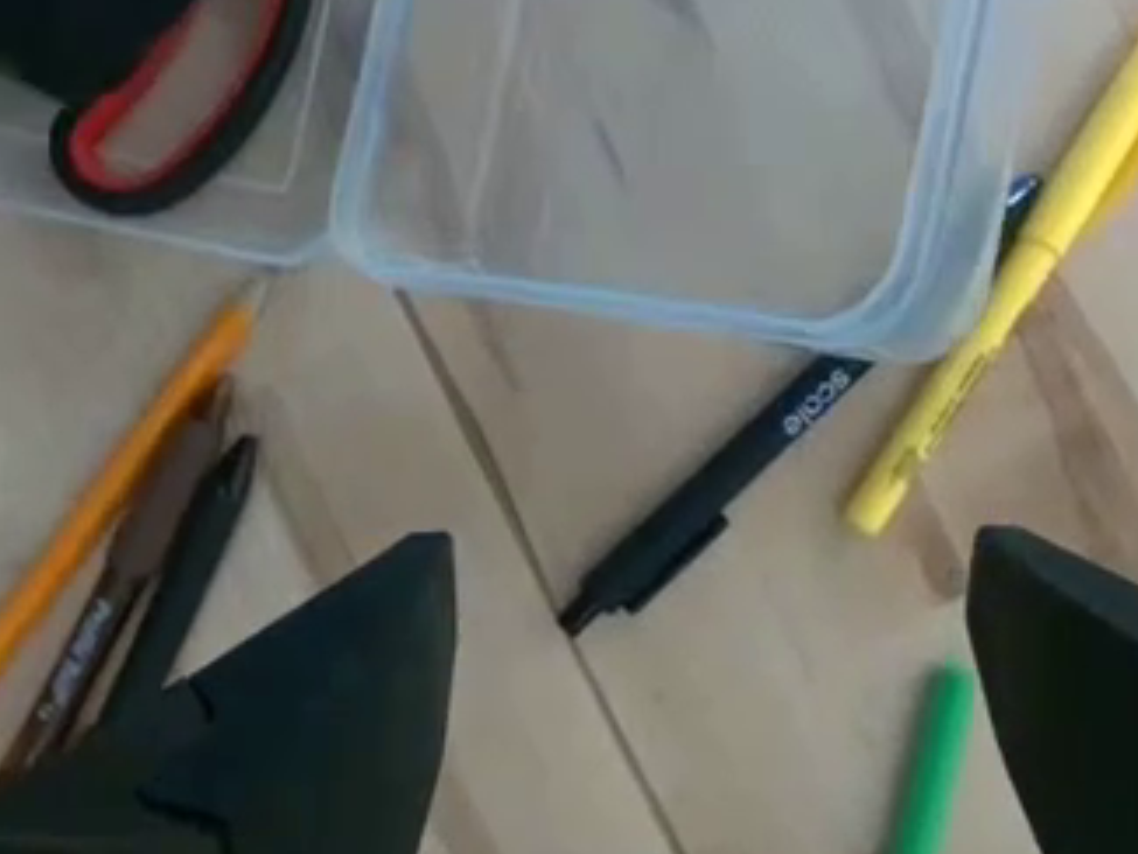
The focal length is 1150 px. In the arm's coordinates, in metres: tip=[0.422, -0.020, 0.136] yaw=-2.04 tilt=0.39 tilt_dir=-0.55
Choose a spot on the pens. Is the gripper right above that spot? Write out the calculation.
Pens: pixel (723, 488)
Where the gripper would land: (656, 503)
Gap right in the image: about 0.015 m
Gap up in the image: about 0.003 m
Image right, in the arm's axes = (cos(yaw), sin(yaw)) = (cos(-2.04), sin(-2.04)) = (-0.452, -0.892)
Image up, in the arm's axes = (-sin(yaw), cos(yaw)) = (0.892, -0.452)
Move = gap right * image right + gap up * image up = 0.015 * (-0.452, -0.892) + 0.003 * (0.892, -0.452) = (-0.004, -0.015) m
Goal = tip + move = (0.422, -0.020) + (-0.004, -0.015) = (0.418, -0.035) m
Length of the move = sqrt((-0.004)^2 + (-0.015)^2) = 0.016 m
Lined up (within 0.02 m)? 0.016 < 0.02, so yes
